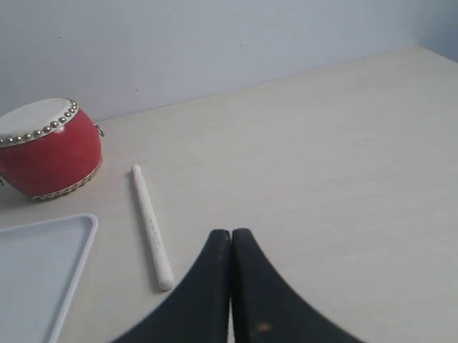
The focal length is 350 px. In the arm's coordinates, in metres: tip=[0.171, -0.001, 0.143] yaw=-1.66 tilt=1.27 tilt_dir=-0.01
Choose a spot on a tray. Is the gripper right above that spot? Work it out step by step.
Tray: pixel (44, 255)
Spot straight below the gripper: below the picture
Offset right in the picture ≈ -0.243 m
Offset up in the picture ≈ 0.166 m
Picture right, in the arm's axes = (cos(yaw), sin(yaw)) = (cos(-1.66), sin(-1.66)) = (-0.089, -0.996)
Picture up, in the arm's axes = (-sin(yaw), cos(yaw)) = (0.996, -0.089)
Move = offset right · picture right + offset up · picture up = -0.243 · (-0.089, -0.996) + 0.166 · (0.996, -0.089) = (0.187, 0.227) m
Target = tip + move = (0.171, -0.001) + (0.187, 0.227) = (0.358, 0.226) m
Length of the move = √(0.187² + 0.227²) = 0.294 m
Lined up (within 0.02 m)? 0.294 ≥ 0.02, so no
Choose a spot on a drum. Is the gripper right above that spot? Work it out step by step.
Drum: pixel (50, 139)
Spot straight below the gripper: below the picture
Offset right in the picture ≈ -0.244 m
Offset up in the picture ≈ 0.280 m
Picture right, in the arm's axes = (cos(yaw), sin(yaw)) = (cos(-1.66), sin(-1.66)) = (-0.089, -0.996)
Picture up, in the arm's axes = (-sin(yaw), cos(yaw)) = (0.996, -0.089)
Move = offset right · picture right + offset up · picture up = -0.244 · (-0.089, -0.996) + 0.280 · (0.996, -0.089) = (0.301, 0.218) m
Target = tip + move = (0.171, -0.001) + (0.301, 0.218) = (0.472, 0.217) m
Length of the move = √(0.301² + 0.218²) = 0.372 m
Lined up (within 0.02 m)? 0.372 ≥ 0.02, so no
